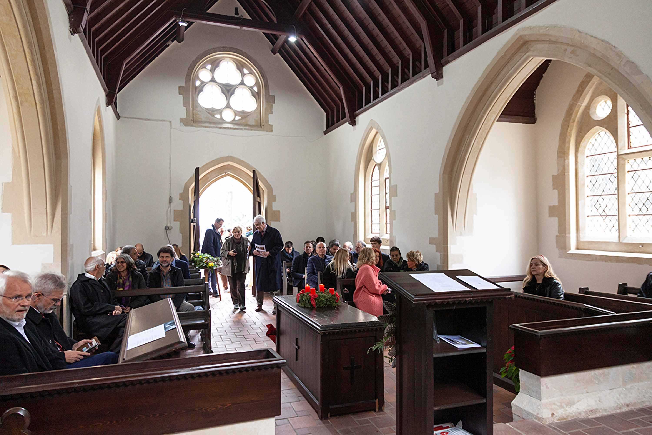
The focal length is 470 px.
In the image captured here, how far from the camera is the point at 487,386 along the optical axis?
7.46 feet

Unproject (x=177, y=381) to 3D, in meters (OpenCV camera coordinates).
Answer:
(-0.64, 0.71, 2.04)

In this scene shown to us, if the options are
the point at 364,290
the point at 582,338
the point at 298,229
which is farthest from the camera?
the point at 298,229

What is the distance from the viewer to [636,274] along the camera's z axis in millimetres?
5668

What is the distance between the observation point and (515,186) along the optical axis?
24.0ft

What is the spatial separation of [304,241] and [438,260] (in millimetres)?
4515

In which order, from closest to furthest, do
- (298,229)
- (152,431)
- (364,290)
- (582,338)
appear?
(152,431), (582,338), (364,290), (298,229)

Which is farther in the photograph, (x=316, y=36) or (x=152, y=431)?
(x=316, y=36)

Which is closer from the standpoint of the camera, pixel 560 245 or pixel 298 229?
pixel 560 245

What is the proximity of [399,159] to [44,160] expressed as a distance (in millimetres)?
4670

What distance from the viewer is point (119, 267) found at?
15.5ft

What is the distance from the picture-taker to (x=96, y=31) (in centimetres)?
592

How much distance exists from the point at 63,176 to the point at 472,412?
3868 millimetres

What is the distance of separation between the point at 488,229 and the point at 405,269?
1.66 metres

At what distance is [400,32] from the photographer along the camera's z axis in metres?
6.50

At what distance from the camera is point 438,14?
582 cm

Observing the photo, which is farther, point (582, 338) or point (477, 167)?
point (477, 167)

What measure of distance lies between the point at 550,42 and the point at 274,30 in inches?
196

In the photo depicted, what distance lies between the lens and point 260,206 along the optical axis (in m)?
8.72

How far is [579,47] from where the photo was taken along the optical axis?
13.4 feet

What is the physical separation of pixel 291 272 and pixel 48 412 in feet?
18.1

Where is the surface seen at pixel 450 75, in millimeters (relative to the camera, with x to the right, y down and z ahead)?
(1527, -1732, 5805)

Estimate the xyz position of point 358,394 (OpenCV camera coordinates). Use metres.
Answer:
(0.23, 1.25, 3.34)
